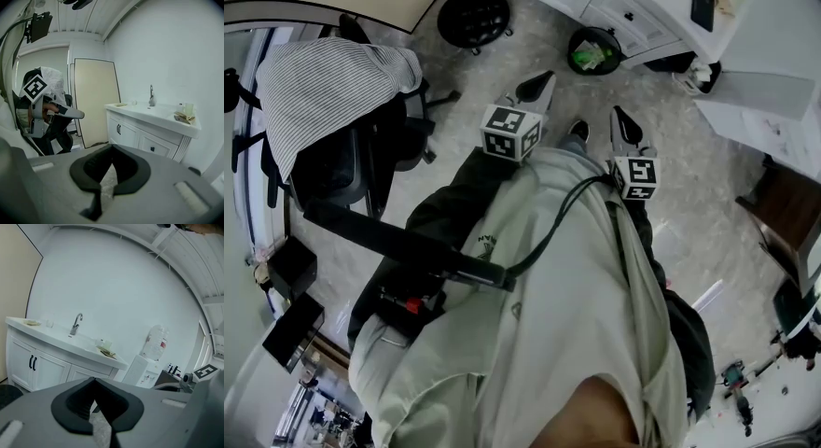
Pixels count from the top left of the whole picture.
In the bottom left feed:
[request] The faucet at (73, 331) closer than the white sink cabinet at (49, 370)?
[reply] no
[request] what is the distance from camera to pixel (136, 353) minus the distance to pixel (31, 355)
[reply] It's 76.0 centimetres deeper.
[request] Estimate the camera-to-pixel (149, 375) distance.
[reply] Looks like 87.4 centimetres.
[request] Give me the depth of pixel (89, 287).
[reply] 83.4 centimetres from the camera.
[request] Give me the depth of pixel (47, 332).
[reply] I'd estimate 49.6 centimetres.
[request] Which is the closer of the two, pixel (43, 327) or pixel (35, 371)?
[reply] The nearer one is pixel (35, 371).
